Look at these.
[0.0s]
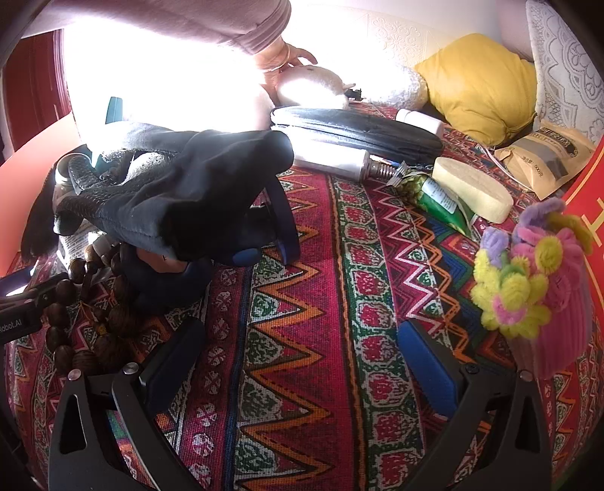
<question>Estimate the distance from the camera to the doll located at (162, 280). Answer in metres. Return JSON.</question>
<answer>{"result_m": 0.091}</answer>
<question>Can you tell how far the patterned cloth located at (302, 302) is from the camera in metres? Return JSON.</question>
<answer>{"result_m": 0.110}</answer>
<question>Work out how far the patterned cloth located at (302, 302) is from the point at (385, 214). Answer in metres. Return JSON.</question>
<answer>{"result_m": 0.099}</answer>
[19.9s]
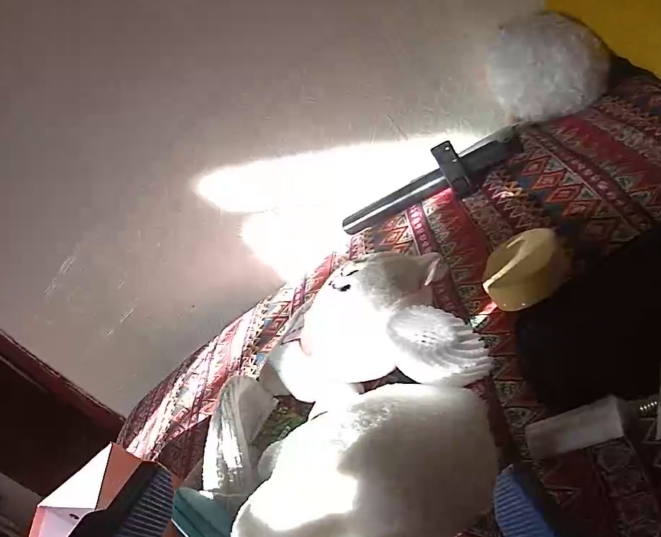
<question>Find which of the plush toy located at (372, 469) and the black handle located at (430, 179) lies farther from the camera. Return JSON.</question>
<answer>{"result": "black handle"}</answer>
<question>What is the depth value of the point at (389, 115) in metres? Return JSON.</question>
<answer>{"result_m": 0.645}</answer>
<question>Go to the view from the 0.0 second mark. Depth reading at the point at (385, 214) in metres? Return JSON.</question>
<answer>{"result_m": 0.165}</answer>
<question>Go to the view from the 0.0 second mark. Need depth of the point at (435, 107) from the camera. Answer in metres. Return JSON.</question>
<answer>{"result_m": 0.465}</answer>
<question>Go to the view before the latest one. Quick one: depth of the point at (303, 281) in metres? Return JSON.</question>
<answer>{"result_m": 0.119}</answer>
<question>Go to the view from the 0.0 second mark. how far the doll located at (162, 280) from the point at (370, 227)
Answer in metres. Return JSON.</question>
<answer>{"result_m": 0.129}</answer>
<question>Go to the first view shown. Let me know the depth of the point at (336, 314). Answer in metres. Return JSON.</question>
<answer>{"result_m": 0.106}</answer>
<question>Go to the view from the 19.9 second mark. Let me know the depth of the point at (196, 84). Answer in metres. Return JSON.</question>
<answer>{"result_m": 0.619}</answer>
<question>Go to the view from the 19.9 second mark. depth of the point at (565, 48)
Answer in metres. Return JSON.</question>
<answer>{"result_m": 0.479}</answer>
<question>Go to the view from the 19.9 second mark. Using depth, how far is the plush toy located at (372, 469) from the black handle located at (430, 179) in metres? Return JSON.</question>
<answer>{"result_m": 0.436}</answer>
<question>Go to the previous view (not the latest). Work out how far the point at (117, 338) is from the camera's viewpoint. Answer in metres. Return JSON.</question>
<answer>{"result_m": 0.082}</answer>
